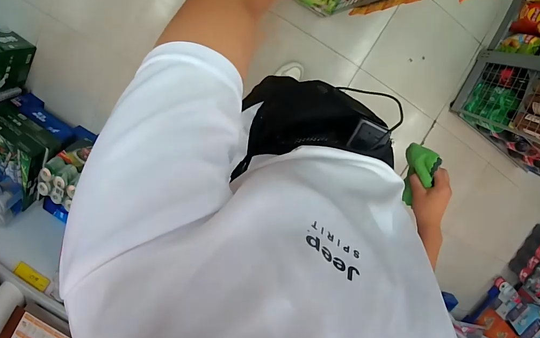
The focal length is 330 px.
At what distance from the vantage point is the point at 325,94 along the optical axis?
1.527 feet

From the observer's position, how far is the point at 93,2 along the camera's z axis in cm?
129.5

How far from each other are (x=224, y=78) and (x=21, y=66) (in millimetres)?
1587

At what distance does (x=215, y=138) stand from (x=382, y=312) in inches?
6.53

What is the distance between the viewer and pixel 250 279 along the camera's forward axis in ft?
0.556

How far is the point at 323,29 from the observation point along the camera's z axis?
53.29 inches

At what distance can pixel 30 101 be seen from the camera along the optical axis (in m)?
1.283

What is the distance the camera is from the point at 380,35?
1350mm

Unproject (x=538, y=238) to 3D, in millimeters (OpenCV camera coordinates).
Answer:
(1866, 547, 1733)

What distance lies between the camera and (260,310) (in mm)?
160

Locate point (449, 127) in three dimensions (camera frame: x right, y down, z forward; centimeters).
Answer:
(92.8, -20.5, 152.6)

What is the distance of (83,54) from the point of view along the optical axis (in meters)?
1.395

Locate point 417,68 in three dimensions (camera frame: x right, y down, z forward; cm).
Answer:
(70.0, -47.6, 141.3)

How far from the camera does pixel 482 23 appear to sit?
127.2 centimetres

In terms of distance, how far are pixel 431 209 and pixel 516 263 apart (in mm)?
2017
